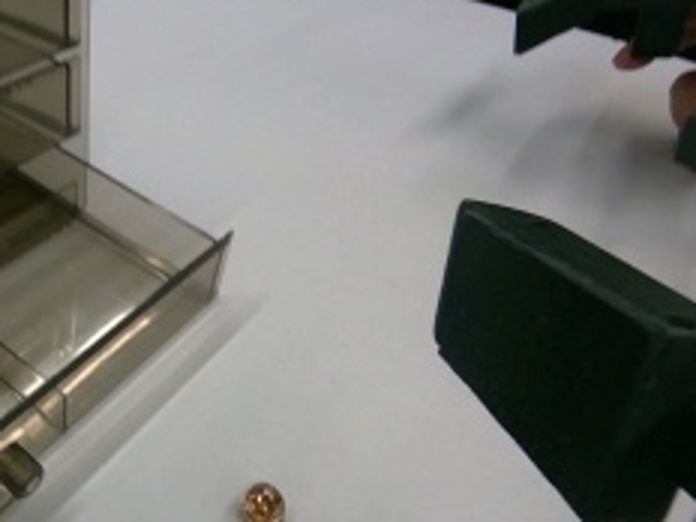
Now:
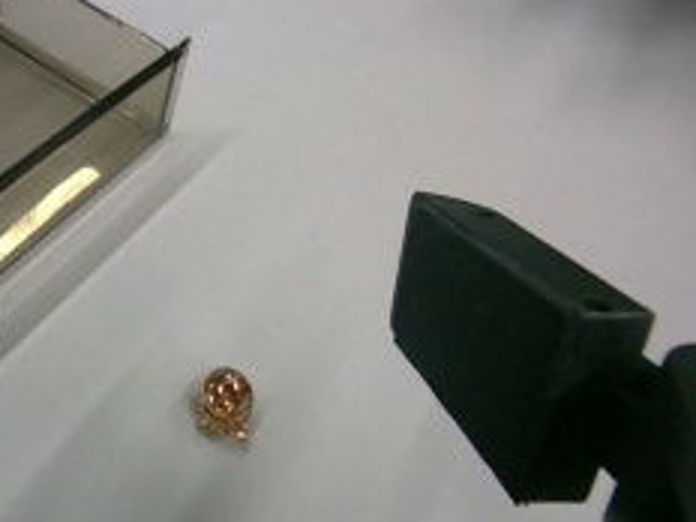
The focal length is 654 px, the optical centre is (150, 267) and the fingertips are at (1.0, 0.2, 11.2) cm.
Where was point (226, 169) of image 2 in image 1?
[263, 326]
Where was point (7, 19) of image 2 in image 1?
[91, 209]
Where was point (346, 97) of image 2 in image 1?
[359, 265]
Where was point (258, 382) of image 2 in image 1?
[289, 494]
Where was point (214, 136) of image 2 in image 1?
[253, 299]
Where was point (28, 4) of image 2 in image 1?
[108, 201]
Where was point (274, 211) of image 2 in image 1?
[301, 359]
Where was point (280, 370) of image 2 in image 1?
[310, 485]
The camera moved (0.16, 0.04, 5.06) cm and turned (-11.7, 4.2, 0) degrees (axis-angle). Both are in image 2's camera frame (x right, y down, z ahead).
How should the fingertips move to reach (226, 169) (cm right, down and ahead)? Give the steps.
Same point in image 1: (263, 326)
Lens distortion: small
Without the rotation = (263, 326) rotated by (11.7, -4.2, 0) degrees = (214, 192)
Shift in y = 192 - 169 = 23 px
Pixels from centre = 192 - 267 = -75 px
Depth = (focal length * move down - pixels from centre * move ahead) / shift = (654 * 0.04 - (-75) * 5.06) / 23 = (26.16 - (-379.5)) / 23 = 405.66 / 23 = 17.6 cm
Right of the camera = (x - centre x) * depth / focal length = (226 - 150) * 17.6 / 654 = 2.0 cm
Down from the camera = (y - centre y) * depth / focal length = (169 - 267) * 17.6 / 654 = -2.6 cm
Offset = (right, down, depth) - fingertips = (2.0, -2.6, 17.6) - (1.0, 0.2, 11.2) = (1.0, -2.8, 6.4) cm
Between the fingers? no
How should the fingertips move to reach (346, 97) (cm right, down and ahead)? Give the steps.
Same point in image 1: (359, 265)
Lens distortion: small
Without the rotation = (359, 265) rotated by (11.7, -4.2, 0) degrees = (311, 131)
Shift in x = 311 - 346 = -35 px
Pixels from centre = 311 - 150 = 161 px
Depth = (focal length * move right - pixels from centre * move ahead) / shift = (654 * 0.16 - 161 * 5.06) / (-35) = (104.64 - 814.66) / (-35) = -710.02 / (-35) = 20.3 cm
Right of the camera = (x - centre x) * depth / focal length = (346 - 150) * 20.3 / 654 = 6.1 cm
Down from the camera = (y - centre y) * depth / focal length = (97 - 267) * 20.3 / 654 = -5.3 cm
Offset = (right, down, depth) - fingertips = (6.1, -5.3, 20.3) - (1.0, 0.2, 11.2) = (5.1, -5.5, 9.1) cm
Between the fingers? no
